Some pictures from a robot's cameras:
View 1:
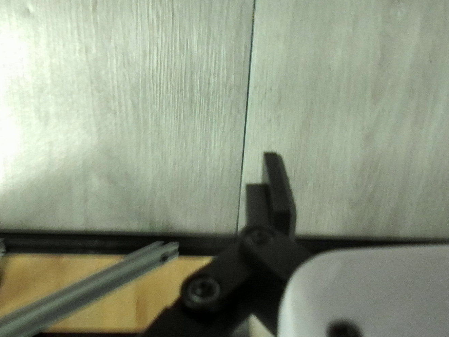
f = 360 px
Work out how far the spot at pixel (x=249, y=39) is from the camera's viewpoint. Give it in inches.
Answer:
14
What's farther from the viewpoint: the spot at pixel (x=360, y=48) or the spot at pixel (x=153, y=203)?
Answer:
spot at pixel (x=153, y=203)
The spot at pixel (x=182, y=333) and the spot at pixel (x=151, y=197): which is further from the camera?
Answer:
spot at pixel (x=151, y=197)
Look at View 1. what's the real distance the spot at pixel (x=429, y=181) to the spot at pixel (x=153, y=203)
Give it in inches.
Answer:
13
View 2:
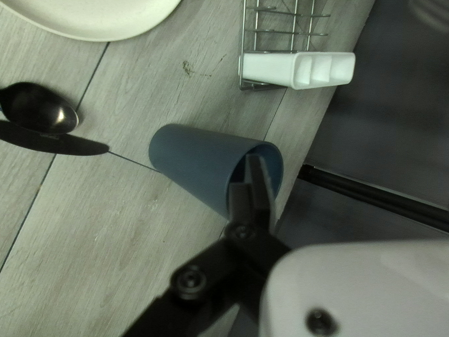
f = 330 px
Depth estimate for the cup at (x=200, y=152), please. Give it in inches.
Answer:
13
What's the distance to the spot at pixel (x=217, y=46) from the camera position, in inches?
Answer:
17
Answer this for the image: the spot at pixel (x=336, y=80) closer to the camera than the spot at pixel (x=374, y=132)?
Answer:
yes
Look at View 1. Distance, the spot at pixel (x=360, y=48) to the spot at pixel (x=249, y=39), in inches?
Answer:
4
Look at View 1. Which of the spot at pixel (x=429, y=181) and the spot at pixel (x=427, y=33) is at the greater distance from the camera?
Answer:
spot at pixel (x=429, y=181)
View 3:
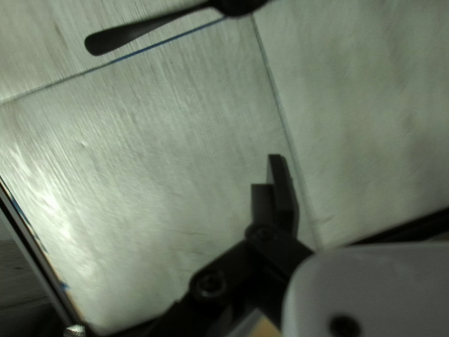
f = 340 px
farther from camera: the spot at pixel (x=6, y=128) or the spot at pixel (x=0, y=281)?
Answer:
spot at pixel (x=0, y=281)
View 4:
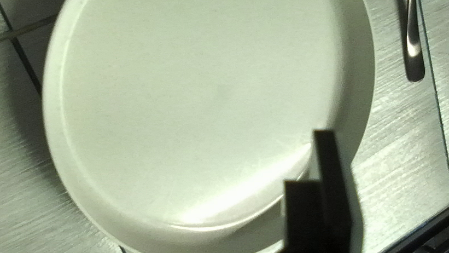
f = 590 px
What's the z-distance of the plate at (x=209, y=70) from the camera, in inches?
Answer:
17
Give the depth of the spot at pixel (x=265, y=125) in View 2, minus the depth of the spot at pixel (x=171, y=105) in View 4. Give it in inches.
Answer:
6
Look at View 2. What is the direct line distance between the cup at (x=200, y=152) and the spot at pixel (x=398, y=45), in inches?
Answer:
23
